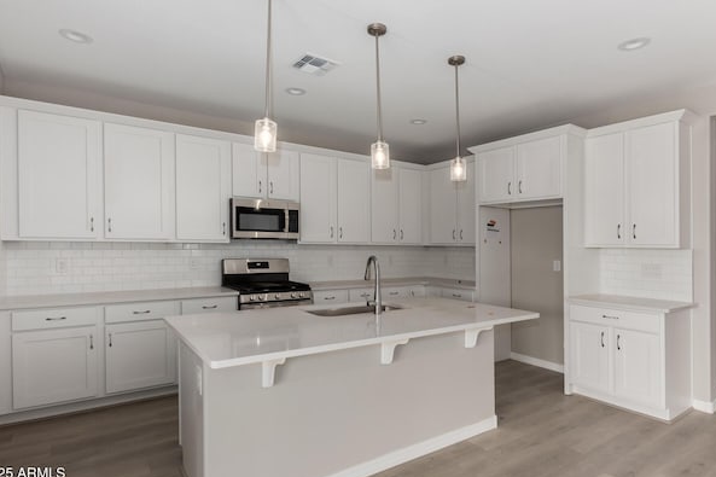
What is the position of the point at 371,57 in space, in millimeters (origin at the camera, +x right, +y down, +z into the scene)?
(98, -1319, 3198)

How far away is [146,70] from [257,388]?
8.75 feet

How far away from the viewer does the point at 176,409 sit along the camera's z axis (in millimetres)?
3683

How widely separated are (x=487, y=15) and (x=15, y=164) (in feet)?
11.9

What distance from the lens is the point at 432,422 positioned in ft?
9.72

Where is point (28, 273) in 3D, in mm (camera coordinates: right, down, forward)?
(-2810, 299, 3802)

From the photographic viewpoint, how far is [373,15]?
2608mm

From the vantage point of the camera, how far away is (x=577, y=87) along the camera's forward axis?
3.79 meters

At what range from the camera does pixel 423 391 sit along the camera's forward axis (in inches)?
116

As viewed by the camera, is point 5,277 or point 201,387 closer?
point 201,387

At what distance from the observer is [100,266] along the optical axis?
4.11m

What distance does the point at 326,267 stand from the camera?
217 inches

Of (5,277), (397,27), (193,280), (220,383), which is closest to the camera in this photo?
(220,383)

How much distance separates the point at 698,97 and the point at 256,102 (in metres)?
3.96

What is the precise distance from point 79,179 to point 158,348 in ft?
5.19

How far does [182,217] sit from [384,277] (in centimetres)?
281

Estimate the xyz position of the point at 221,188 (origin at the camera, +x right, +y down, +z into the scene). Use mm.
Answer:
(-1367, -497, 4436)

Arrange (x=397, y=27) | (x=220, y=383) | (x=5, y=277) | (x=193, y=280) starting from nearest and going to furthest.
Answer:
(x=220, y=383) → (x=397, y=27) → (x=5, y=277) → (x=193, y=280)

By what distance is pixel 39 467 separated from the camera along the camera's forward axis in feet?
9.01

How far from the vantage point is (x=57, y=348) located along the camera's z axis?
3485 millimetres

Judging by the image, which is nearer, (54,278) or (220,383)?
(220,383)

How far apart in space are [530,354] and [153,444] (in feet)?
13.1
